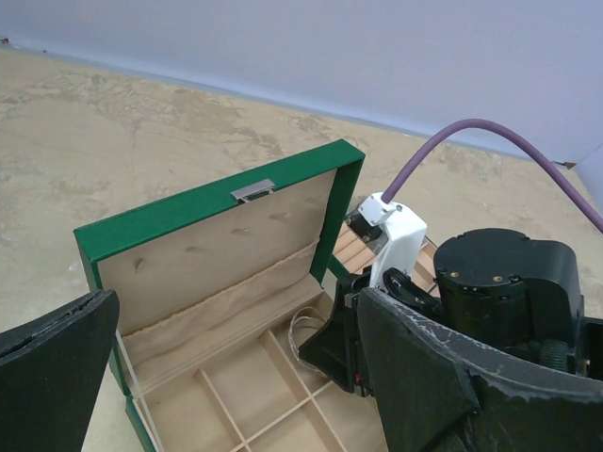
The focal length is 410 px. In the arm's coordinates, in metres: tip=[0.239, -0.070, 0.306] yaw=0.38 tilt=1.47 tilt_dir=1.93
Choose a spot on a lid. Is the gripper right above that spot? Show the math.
Lid: pixel (215, 247)
Where the gripper would land: (168, 436)
Gap right in the picture ≈ 0.008 m
Gap up in the picture ≈ 0.109 m
Picture right, in the arm's axes = (cos(yaw), sin(yaw)) = (cos(0.38), sin(0.38)) = (0.929, 0.371)
Picture up, in the arm's axes = (-sin(yaw), cos(yaw)) = (-0.371, 0.929)
Move = gap right × picture right + gap up × picture up = 0.008 × (0.929, 0.371) + 0.109 × (-0.371, 0.929) = (-0.033, 0.104) m
Target = tip + move = (0.239, -0.070) + (-0.033, 0.104) = (0.206, 0.034) m
Length of the move = √((-0.033)² + 0.104²) = 0.109 m
Lined up (within 0.02 m)? 0.109 ≥ 0.02, so no
